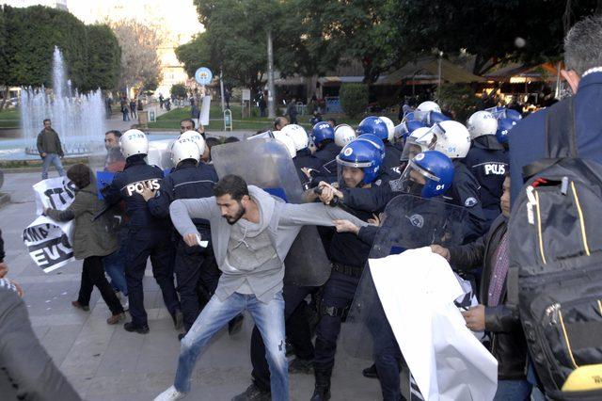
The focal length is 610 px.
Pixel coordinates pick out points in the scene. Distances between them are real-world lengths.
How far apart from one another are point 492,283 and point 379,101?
39.1 meters

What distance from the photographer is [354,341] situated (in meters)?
3.68

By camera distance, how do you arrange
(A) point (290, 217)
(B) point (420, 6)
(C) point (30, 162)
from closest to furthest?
(A) point (290, 217) → (B) point (420, 6) → (C) point (30, 162)

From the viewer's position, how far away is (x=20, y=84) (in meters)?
32.3

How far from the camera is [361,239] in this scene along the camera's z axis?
380 centimetres

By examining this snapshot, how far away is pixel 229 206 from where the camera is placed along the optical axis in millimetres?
3742

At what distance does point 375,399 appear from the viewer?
446 centimetres

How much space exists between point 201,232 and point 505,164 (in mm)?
2830

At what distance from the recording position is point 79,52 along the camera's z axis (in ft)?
126

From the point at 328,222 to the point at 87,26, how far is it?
4221 centimetres

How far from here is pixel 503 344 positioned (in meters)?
2.56

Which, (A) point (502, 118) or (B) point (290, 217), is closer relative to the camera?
(B) point (290, 217)

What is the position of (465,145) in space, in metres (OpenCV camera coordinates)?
(1.41, -0.47, 5.23)

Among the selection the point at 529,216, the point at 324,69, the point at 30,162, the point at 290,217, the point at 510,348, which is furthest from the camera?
the point at 324,69

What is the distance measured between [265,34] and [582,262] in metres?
39.0

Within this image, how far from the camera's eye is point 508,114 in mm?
8289

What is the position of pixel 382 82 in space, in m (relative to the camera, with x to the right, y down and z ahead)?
(5.22, -7.57, 39.12)

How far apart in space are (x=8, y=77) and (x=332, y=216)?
3253cm

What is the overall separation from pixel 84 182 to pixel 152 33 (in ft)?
235

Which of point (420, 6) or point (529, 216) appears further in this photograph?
point (420, 6)

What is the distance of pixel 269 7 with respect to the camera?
37594mm

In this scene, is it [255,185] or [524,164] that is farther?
[255,185]

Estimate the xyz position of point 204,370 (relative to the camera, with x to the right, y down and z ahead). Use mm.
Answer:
(-785, 1382, 4965)
